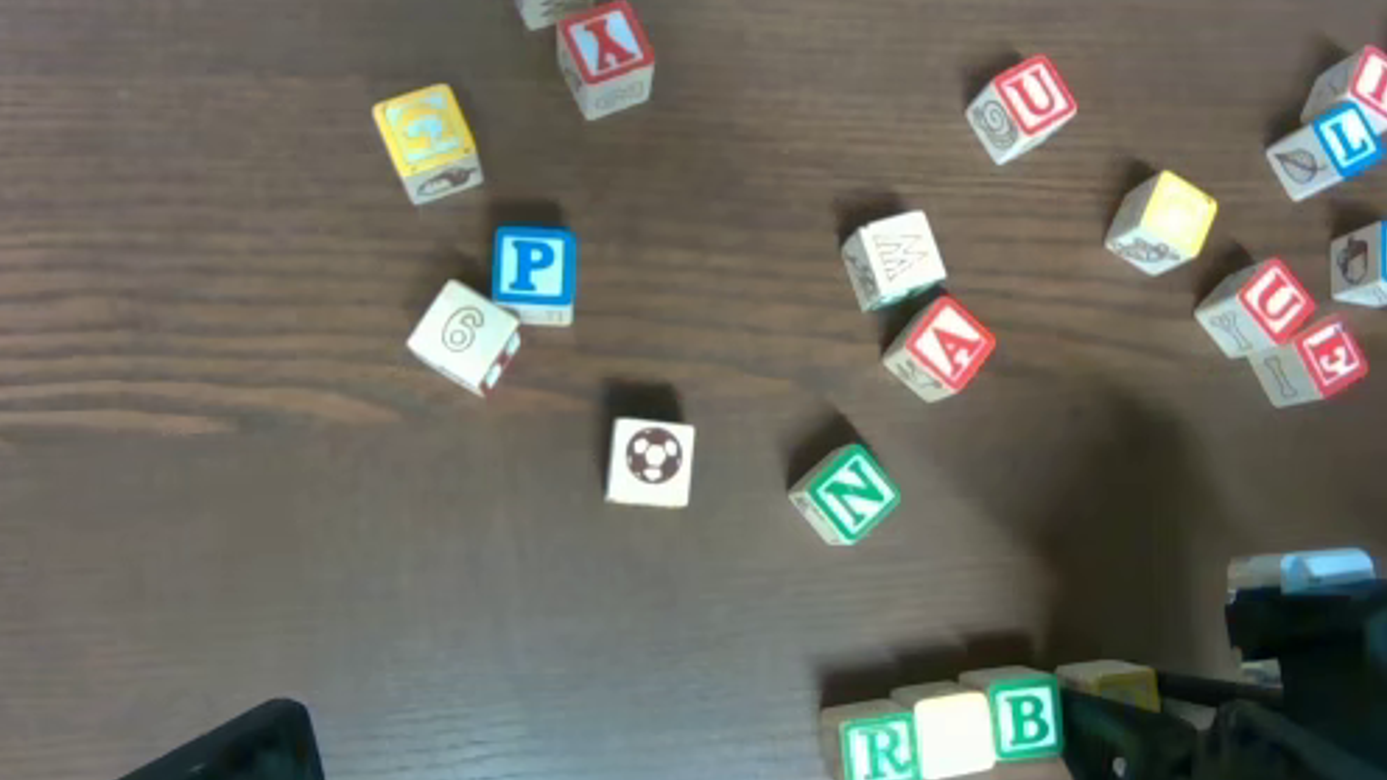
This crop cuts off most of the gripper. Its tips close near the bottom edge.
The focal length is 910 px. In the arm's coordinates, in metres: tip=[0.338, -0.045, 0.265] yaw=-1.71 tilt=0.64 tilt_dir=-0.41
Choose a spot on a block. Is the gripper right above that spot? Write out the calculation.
Block: at (423, 130)
Going straight down, the gripper lands at: (608, 625)
Gap right in the picture ≈ -0.077 m
Gap up in the picture ≈ 0.182 m
Picture right, in the arm's axes = (cos(yaw), sin(yaw)) = (cos(-1.71), sin(-1.71)) = (-0.139, -0.990)
Picture up, in the arm's axes = (-sin(yaw), cos(yaw)) = (0.990, -0.139)
Move = gap right × picture right + gap up × picture up = -0.077 × (-0.139, -0.990) + 0.182 × (0.990, -0.139) = (0.191, 0.051) m
Goal = tip + move = (0.338, -0.045) + (0.191, 0.051) = (0.529, 0.006) m
Length of the move = √(0.191² + 0.051²) = 0.198 m
Lined up (within 0.02 m)? 0.198 ≥ 0.02, so no
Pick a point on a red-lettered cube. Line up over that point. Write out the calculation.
Red-lettered cube: at (946, 345)
Going straight down, the gripper lands at: (608, 625)
Gap right in the picture ≈ 0.129 m
Gap up in the picture ≈ 0.113 m
Picture right, in the arm's axes = (cos(yaw), sin(yaw)) = (cos(-1.71), sin(-1.71)) = (-0.139, -0.990)
Picture up, in the arm's axes = (-sin(yaw), cos(yaw)) = (0.990, -0.139)
Move = gap right × picture right + gap up × picture up = 0.129 × (-0.139, -0.990) + 0.113 × (0.990, -0.139) = (0.094, -0.143) m
Goal = tip + move = (0.338, -0.045) + (0.094, -0.143) = (0.432, -0.188) m
Length of the move = √(0.094² + (-0.143)²) = 0.171 m
Already lined up (within 0.02 m)? 0.171 ≥ 0.02, so no
